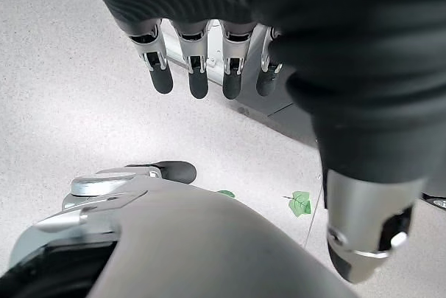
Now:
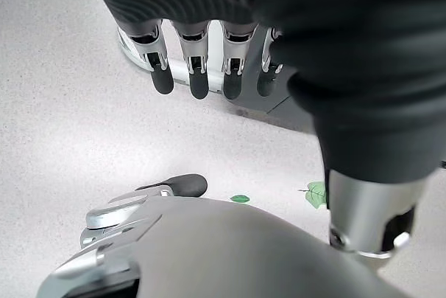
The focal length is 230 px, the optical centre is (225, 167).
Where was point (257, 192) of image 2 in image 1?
[244, 191]
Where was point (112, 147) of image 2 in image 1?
[108, 120]
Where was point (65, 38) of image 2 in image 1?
[81, 1]
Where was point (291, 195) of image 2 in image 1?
[275, 199]
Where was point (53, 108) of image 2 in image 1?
[56, 70]
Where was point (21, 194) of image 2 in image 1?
[10, 149]
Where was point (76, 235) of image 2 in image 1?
[57, 200]
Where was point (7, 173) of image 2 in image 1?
out of view
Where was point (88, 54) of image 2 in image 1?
[101, 21]
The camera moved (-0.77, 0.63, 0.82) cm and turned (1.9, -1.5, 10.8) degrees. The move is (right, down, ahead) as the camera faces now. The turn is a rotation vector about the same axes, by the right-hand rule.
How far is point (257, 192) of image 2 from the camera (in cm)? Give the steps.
Match in image 1: (244, 191)
Lens distortion: small
Corrected for the turn = (244, 191) rotated by (-1.9, 1.5, -10.8) degrees = (255, 194)
Parallax in x = 255 − 257 = -2 px, too small to triangulate
Estimated depth ≈ 64.4 cm
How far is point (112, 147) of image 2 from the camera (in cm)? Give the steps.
Match in image 1: (108, 120)
Lens distortion: small
Corrected for the turn = (108, 120) rotated by (-1.9, 1.5, -10.8) degrees = (110, 150)
Parallax in y = 150 − 147 = 3 px, too small to triangulate
Estimated depth ≈ 58.8 cm
